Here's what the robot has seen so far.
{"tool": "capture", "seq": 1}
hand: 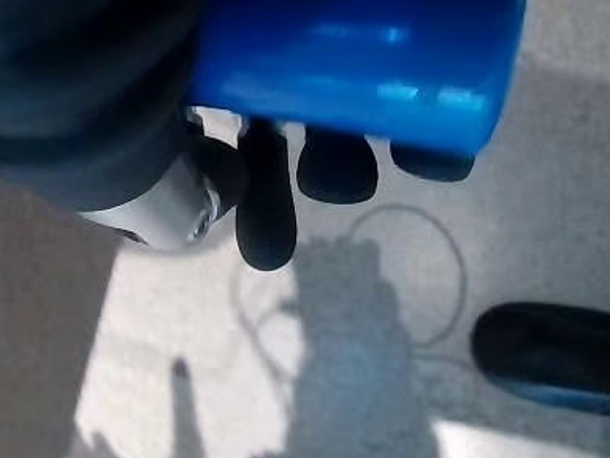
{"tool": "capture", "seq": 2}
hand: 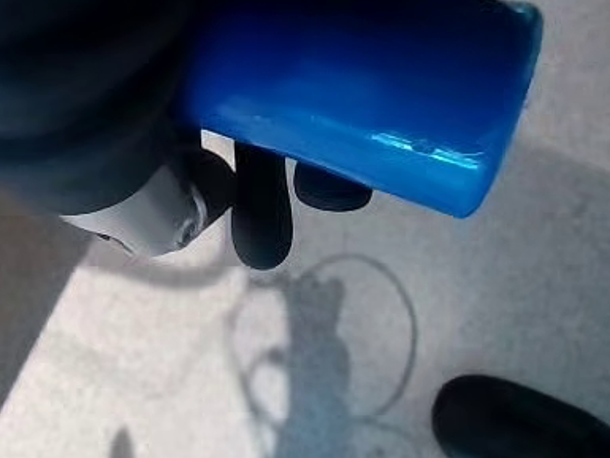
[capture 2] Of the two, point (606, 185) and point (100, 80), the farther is point (606, 185).
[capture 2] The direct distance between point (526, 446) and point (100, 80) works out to 0.430 m.
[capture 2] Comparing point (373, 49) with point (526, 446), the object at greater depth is point (526, 446).
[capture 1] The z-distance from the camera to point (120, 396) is 0.458 m.
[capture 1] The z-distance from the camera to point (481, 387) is 0.448 m.
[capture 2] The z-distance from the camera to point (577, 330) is 0.444 m.
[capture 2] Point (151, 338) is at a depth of 0.434 m.
